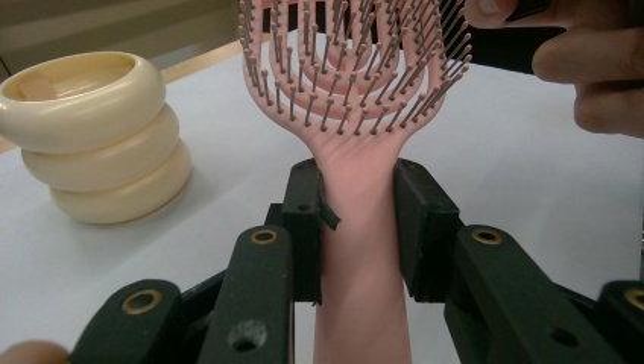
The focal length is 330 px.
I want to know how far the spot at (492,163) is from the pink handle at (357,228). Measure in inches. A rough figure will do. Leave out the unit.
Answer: 10
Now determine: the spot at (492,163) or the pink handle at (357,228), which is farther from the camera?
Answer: spot at (492,163)
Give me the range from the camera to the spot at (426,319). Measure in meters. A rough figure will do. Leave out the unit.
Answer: 0.19
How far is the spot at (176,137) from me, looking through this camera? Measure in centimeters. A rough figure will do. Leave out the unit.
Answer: 26
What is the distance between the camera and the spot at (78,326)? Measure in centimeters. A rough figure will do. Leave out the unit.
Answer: 19
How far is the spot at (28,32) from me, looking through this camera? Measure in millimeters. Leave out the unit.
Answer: 1136
